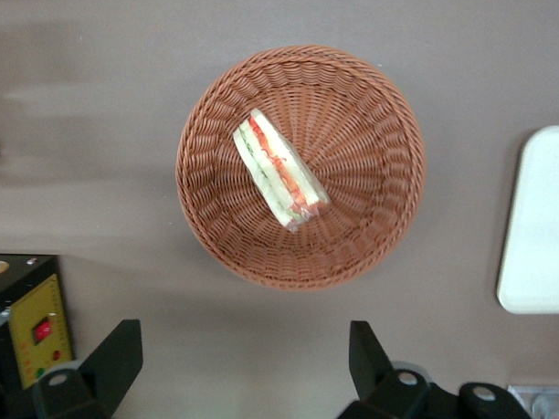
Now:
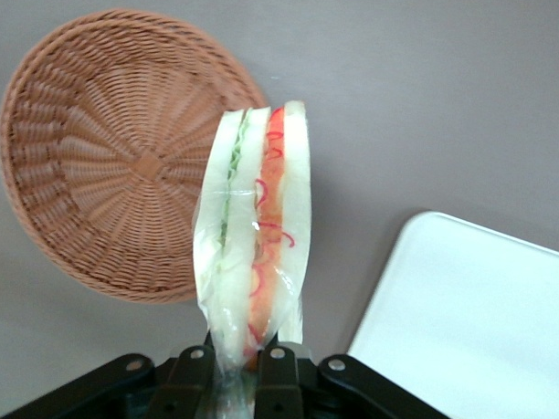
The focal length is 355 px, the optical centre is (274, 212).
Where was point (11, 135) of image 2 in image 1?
[188, 185]
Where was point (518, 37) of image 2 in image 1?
out of view
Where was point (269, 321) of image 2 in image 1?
moved
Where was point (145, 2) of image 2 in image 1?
[257, 40]
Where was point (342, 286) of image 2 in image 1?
[479, 221]
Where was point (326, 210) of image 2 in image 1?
[451, 161]
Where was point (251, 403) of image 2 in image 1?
moved
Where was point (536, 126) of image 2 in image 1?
out of view
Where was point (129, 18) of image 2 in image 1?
[269, 57]
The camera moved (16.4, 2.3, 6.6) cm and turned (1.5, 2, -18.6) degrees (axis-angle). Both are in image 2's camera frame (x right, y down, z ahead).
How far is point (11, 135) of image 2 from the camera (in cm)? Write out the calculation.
In image 1: (188, 185)
Lens distortion: small
Corrected for the turn = (188, 185) rotated by (-1.5, -2, 18.6) degrees = (187, 166)
Disparity in x = 187 − 11 = 176 px
Pixels from centre = 187 − 274 = -87 px
Depth = (focal length × move right − pixels from centre × move ahead) ÷ disparity = (355 × 16.4 − (-87) × 6.6) ÷ 176 = (5822 − (-574.2)) ÷ 176 = 6396.2 ÷ 176 = 36.3 cm
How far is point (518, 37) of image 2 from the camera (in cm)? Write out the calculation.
In image 1: out of view, so can't triangulate
Depth by eye ≈ 34.7 cm
